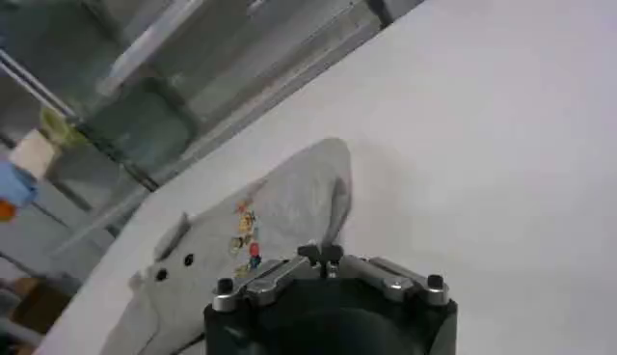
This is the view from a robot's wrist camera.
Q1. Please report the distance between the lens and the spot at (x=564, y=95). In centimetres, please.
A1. 22.5 centimeters

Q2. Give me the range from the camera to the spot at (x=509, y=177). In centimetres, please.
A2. 20.8 centimeters

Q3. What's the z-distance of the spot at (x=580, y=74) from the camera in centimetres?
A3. 22.8 centimeters

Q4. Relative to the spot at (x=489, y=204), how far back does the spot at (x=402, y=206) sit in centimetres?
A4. 5.1 centimeters

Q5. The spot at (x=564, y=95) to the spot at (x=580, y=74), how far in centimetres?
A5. 2.2 centimeters

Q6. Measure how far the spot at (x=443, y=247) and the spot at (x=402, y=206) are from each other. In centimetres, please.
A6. 5.6 centimeters

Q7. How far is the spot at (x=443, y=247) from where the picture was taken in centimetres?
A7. 20.6 centimeters

